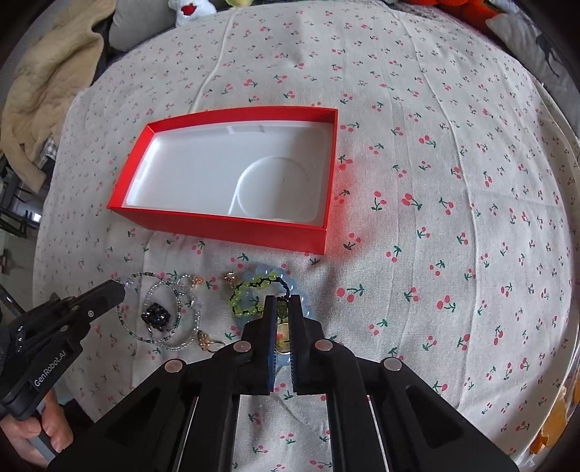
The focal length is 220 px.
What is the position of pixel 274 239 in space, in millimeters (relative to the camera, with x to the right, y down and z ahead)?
(-6, -4, 142)

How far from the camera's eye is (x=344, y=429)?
40mm

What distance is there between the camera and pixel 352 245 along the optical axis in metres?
0.157

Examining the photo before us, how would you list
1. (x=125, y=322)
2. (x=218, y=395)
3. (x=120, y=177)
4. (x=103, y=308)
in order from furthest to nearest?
(x=125, y=322)
(x=120, y=177)
(x=103, y=308)
(x=218, y=395)

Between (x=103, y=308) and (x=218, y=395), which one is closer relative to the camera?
(x=218, y=395)

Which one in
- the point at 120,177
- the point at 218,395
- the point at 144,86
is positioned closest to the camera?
the point at 218,395

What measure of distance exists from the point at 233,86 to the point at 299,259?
0.718 feet

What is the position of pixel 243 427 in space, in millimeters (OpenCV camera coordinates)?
(-32, 143, 129)

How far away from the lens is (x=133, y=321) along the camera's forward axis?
0.568 ft

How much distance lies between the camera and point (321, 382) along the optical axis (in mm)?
65

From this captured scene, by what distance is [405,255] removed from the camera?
147 millimetres

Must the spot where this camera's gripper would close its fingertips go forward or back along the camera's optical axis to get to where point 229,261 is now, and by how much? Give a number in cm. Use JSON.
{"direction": "forward", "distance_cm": 4.4}

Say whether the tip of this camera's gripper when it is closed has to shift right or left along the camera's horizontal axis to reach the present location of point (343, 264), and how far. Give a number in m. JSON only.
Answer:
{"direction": "right", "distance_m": 0.042}

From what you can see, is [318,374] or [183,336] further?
[183,336]

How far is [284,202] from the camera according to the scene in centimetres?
14.5

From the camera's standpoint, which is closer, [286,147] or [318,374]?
[318,374]

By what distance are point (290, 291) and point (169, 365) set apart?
107 mm

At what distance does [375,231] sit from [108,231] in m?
0.275

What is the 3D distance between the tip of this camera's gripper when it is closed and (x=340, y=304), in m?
0.044

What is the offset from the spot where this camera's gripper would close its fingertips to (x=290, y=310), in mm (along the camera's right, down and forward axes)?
(2, -5, -25)

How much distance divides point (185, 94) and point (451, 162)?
1.088ft

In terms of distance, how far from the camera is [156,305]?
0.166 metres

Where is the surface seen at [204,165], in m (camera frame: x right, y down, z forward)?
(-0.064, -0.063, 0.162)

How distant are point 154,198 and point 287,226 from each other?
0.406 feet

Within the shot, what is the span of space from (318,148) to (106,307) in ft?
0.639

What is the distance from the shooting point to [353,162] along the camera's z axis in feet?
0.578

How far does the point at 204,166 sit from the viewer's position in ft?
0.532
